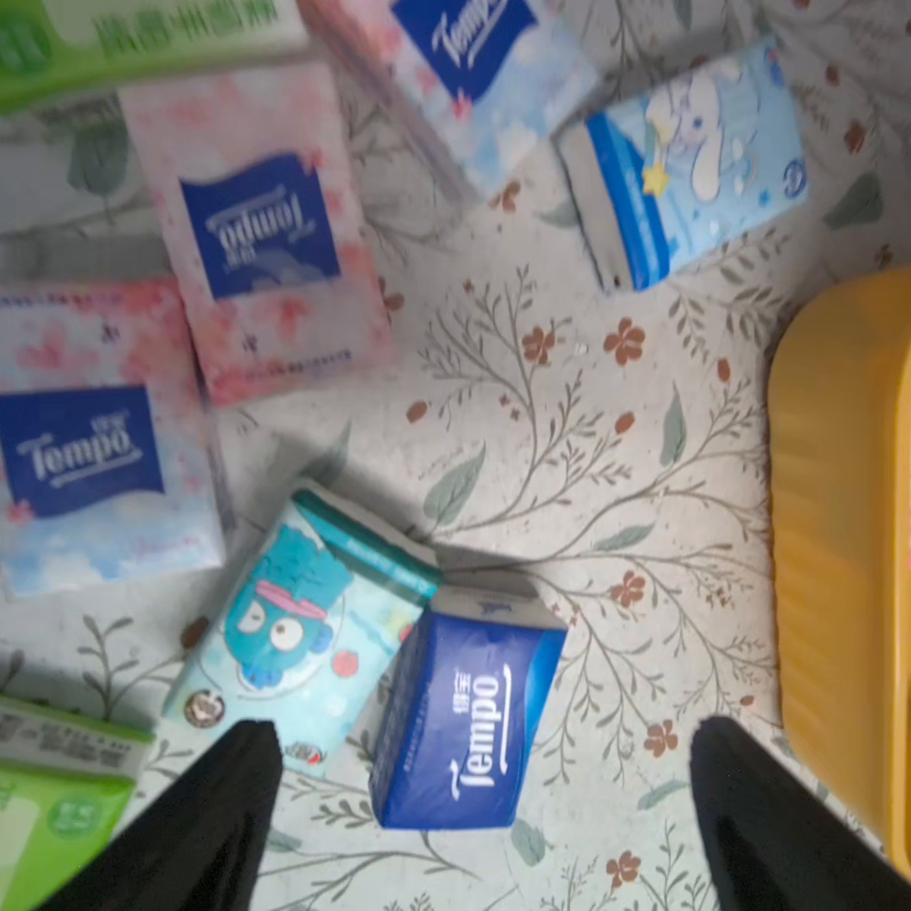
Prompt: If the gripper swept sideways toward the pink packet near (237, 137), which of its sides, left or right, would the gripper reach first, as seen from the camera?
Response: right

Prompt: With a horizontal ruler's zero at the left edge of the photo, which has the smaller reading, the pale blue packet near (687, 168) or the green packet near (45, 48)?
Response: the green packet

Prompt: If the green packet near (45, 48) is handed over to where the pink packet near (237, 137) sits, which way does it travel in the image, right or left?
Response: right

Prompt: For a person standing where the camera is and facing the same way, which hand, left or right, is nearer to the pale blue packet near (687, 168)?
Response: right

